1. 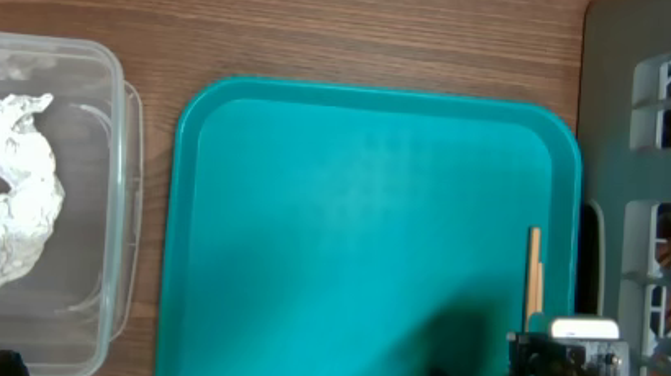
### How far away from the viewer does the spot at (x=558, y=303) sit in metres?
0.420

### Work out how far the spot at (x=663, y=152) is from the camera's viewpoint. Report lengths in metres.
0.358

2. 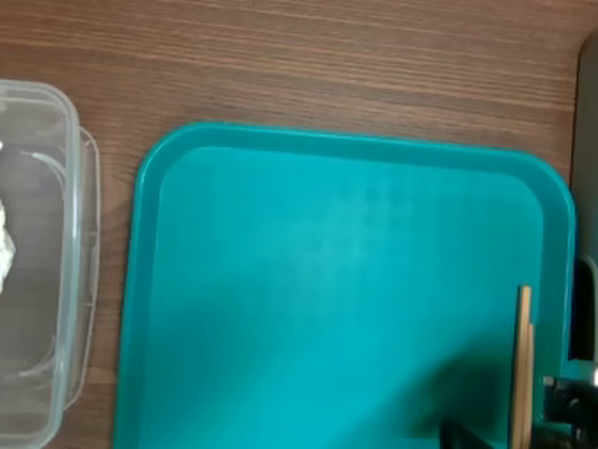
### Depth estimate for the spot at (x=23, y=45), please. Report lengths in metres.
0.381

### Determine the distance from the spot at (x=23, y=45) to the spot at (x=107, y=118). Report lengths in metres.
0.075

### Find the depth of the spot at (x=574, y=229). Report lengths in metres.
0.419

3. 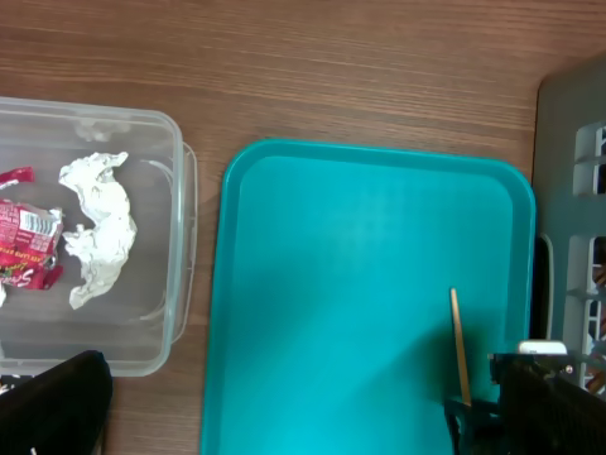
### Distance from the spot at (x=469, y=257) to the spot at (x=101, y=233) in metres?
0.345

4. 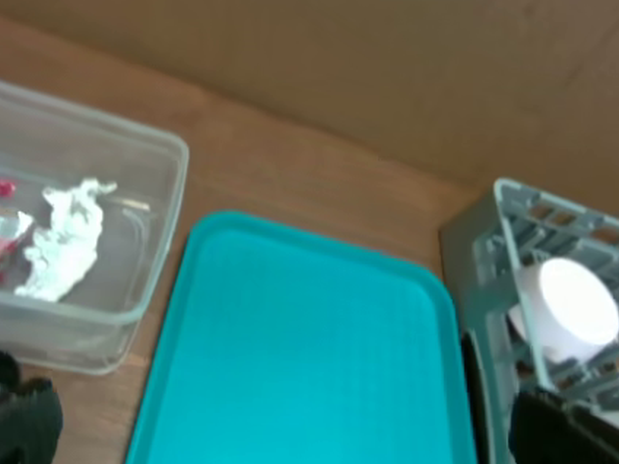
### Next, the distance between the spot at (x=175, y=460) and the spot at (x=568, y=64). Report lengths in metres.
0.587

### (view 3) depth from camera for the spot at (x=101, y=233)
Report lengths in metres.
0.356

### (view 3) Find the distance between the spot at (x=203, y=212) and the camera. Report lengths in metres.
0.391

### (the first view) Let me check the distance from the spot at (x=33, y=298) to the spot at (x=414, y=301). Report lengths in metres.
0.278

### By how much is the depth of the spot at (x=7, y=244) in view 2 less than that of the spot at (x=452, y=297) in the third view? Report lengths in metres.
0.055

